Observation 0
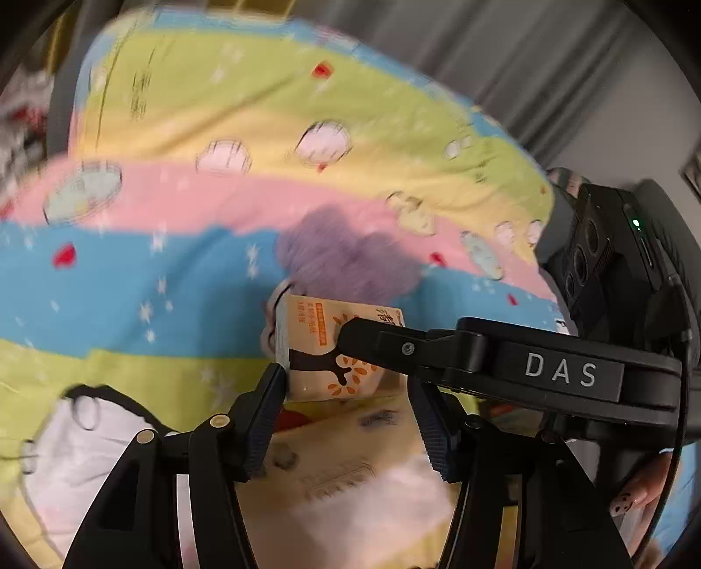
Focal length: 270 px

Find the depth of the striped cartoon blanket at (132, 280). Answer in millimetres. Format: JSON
{"answer_mm": 151}
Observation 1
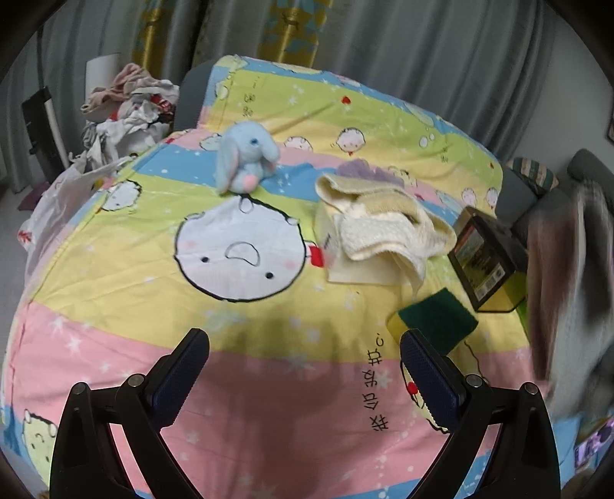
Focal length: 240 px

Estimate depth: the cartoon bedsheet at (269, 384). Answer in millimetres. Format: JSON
{"answer_mm": 159}
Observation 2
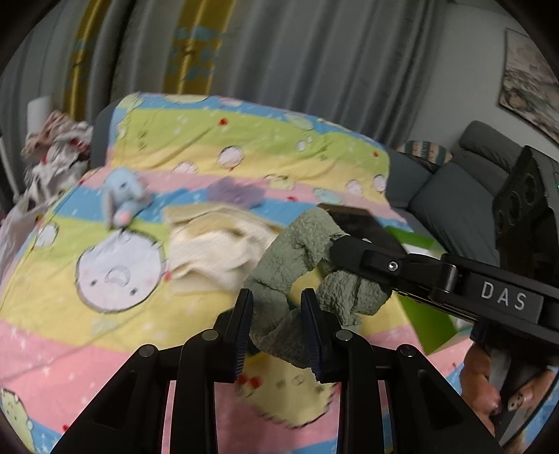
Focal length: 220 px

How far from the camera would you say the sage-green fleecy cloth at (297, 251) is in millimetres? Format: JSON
{"answer_mm": 131}
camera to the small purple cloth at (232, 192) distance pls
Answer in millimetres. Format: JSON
{"answer_mm": 416}
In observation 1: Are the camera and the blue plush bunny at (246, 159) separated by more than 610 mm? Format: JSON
{"answer": false}
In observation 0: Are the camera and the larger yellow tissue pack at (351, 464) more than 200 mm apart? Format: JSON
{"answer": false}
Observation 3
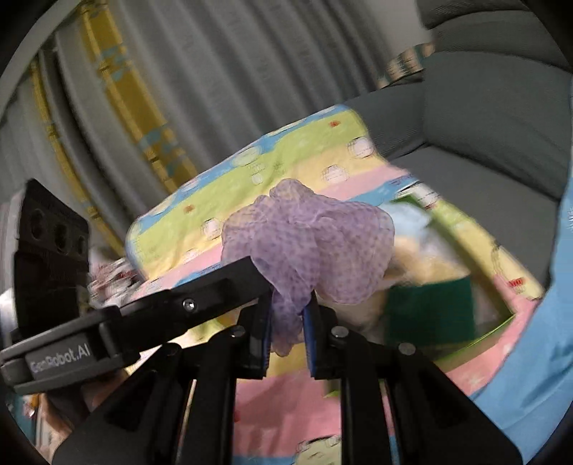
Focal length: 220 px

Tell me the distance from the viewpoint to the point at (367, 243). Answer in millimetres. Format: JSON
{"answer_mm": 127}
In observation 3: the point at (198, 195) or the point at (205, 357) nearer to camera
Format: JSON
{"answer": "point at (205, 357)"}
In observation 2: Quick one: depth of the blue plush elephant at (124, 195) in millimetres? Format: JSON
{"answer_mm": 282}
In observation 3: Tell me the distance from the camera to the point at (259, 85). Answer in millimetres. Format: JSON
{"answer_mm": 917}
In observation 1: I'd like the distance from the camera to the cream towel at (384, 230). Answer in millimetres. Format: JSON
{"answer_mm": 189}
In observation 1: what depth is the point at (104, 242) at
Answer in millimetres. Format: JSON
{"answer_mm": 190}
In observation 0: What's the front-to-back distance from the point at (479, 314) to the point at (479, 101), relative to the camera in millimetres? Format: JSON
{"answer_mm": 384}
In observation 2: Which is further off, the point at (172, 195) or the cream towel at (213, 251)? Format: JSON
{"answer": "point at (172, 195)"}
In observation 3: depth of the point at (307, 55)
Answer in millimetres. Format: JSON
{"answer_mm": 863}
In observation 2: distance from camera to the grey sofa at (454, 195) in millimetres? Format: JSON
{"answer_mm": 682}
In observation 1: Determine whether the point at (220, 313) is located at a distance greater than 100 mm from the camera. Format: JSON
{"answer": true}
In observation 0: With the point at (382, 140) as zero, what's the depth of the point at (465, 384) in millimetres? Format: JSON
{"answer_mm": -276}
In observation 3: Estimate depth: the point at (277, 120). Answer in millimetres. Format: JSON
{"answer_mm": 1029}
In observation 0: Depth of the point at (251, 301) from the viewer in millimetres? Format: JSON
{"answer_mm": 192}
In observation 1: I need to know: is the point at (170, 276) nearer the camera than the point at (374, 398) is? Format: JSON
{"answer": false}
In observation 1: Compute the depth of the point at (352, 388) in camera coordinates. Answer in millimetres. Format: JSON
{"answer_mm": 170}
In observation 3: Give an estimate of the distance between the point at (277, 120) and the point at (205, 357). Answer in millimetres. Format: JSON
{"answer_mm": 1156}
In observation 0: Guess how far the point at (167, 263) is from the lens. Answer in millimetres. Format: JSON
{"answer_mm": 170}
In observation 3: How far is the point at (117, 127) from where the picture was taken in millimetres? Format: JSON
{"answer_mm": 837}
